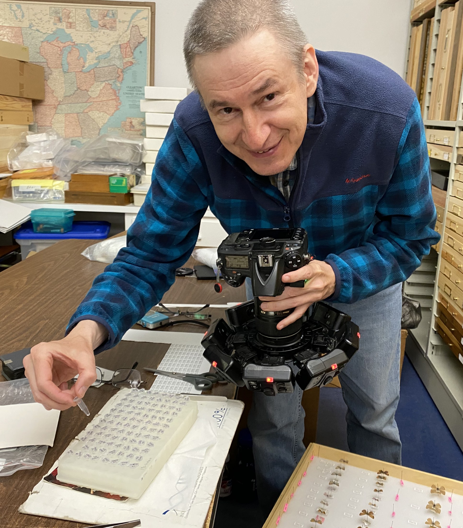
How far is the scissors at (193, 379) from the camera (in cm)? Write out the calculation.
Edges: (145, 371), (218, 376)
True size parallel to the image plane ≈ 15.2 cm
Size in pixels = √((218 − 145)² + (376 − 371)²) = 73 px
Focal length ≈ 480 px
Depth = focal length × true size / size in pixels = 480 × 15.2 / 73 = 99.9 cm
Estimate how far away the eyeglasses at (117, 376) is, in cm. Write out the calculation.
Edges: (94, 382), (145, 382)
True size parallel to the image plane ≈ 10.7 cm
Size in pixels = 145 − 94 = 51 px
Depth = focal length × true size / size in pixels = 480 × 10.7 / 51 = 100.7 cm
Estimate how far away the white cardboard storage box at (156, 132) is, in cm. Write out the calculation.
Edges: (145, 130), (167, 131)
True size parallel to the image plane ≈ 12.5 cm
Size in pixels = √((167 − 145)² + (131 − 130)²) = 22 px
Depth = focal length × true size / size in pixels = 480 × 12.5 / 22 = 272.7 cm
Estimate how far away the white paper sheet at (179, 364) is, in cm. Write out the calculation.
Edges: (157, 368), (209, 368)
True size parallel to the image plane ≈ 11.6 cm
Size in pixels = 209 − 157 = 52 px
Depth = focal length × true size / size in pixels = 480 × 11.6 / 52 = 107.1 cm
